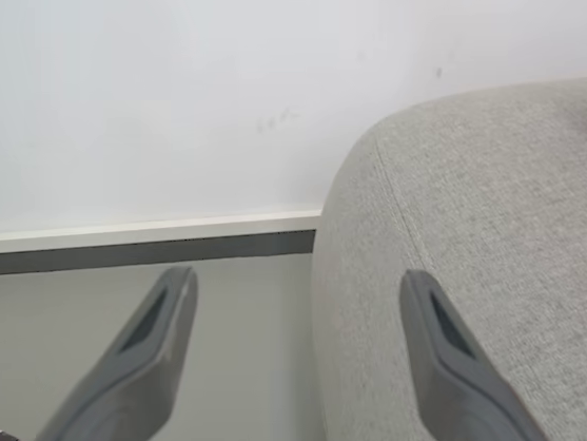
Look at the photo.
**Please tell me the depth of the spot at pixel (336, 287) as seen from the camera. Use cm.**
The depth is 31.7 centimetres.

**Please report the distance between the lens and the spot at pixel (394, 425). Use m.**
0.215 metres from the camera.

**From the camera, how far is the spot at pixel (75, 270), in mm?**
Approximately 733 millimetres.

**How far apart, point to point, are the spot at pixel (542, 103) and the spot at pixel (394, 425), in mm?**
Around 222 millimetres.

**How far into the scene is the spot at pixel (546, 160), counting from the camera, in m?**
About 0.266 metres.

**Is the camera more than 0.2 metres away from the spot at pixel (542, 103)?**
Yes.

